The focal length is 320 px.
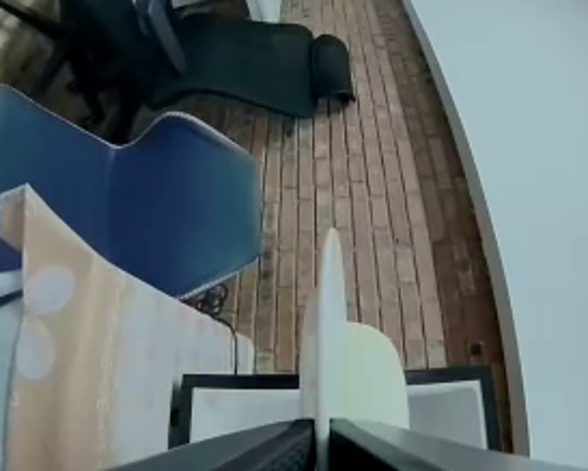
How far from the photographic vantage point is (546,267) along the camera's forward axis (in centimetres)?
66.3

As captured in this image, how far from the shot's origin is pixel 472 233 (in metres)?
0.885

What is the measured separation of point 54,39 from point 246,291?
3.536 feet

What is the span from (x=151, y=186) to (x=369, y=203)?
2.038 feet

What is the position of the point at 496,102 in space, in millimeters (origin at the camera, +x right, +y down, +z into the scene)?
(649, -449, 915)

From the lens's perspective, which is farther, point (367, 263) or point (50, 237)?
point (367, 263)

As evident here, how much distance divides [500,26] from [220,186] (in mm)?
1324

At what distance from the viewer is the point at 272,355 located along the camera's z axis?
82.7 centimetres

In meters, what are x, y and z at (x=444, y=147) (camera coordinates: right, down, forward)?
(0.514, -0.312, 1.040)

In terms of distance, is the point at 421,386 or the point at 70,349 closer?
the point at 70,349

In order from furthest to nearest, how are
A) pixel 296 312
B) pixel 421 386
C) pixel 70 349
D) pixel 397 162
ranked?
pixel 397 162, pixel 296 312, pixel 421 386, pixel 70 349

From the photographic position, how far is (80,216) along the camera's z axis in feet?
2.279

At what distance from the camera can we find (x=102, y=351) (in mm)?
337

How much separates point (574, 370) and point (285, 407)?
0.659 metres

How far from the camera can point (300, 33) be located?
3.889 feet

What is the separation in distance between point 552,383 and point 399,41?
4.793 ft

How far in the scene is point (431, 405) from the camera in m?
0.394

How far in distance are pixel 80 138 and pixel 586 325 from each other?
1.285 metres

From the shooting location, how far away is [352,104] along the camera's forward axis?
119.3 centimetres

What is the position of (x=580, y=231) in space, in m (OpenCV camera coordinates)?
(0.752, -0.026, 0.679)

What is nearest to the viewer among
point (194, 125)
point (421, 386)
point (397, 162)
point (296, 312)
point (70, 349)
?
point (70, 349)

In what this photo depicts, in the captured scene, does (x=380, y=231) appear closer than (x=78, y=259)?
No

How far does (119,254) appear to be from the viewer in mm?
734
